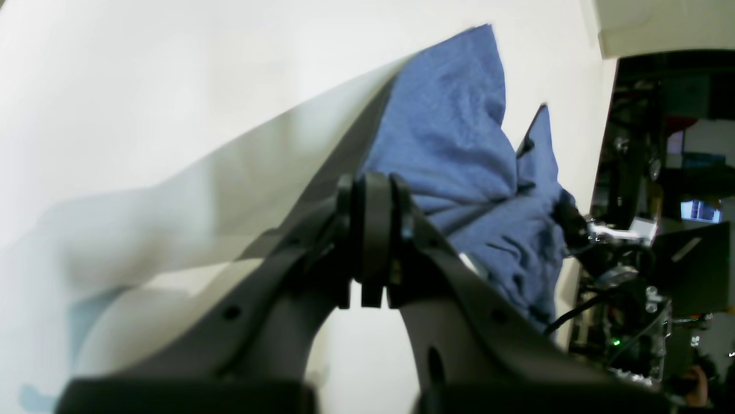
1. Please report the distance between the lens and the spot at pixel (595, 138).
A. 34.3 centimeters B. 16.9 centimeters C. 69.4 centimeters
C.
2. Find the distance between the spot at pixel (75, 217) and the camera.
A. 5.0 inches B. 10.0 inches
A.
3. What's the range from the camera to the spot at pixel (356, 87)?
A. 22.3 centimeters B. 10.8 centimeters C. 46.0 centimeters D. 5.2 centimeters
A.
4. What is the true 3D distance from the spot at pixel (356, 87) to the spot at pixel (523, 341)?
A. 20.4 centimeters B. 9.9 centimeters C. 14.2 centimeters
A.
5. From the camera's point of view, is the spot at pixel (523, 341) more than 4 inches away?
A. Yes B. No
B.
